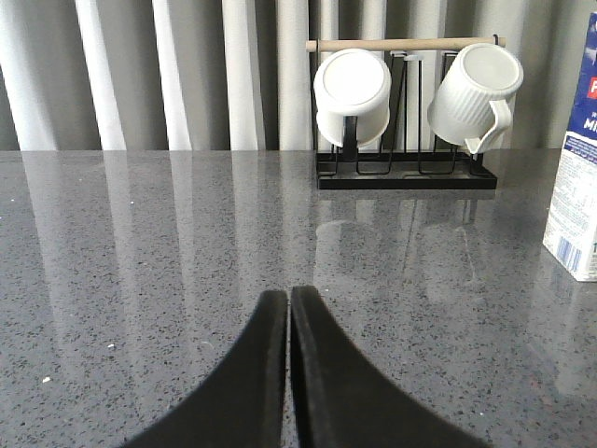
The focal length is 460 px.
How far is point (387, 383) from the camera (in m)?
0.07
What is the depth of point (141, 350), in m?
0.30
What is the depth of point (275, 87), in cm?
75.7
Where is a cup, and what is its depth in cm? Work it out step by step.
Location: (469, 112)
Edges: (444, 78), (511, 113)
Size in the image = √((511 - 444)² + (113 - 78)²) = 76 px
Real size ≈ 8.6 cm
Distance = focal length · real size / size in the image = 460 · 8.6 / 76 = 52.1 cm
